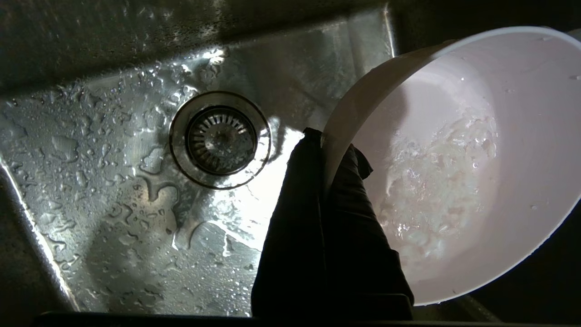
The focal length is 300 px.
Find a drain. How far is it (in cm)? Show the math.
Position in the image: (219, 131)
Edge pixels: (169, 140), (270, 140)
Apparent size = 270 - 169 = 101 px
Real size: about 11.9 cm
Depth = focal length * real size / apparent size = 300 * 11.9 / 101 = 35.3 cm
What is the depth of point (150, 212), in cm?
36.3
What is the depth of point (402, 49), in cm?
34.0
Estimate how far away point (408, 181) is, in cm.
16.9
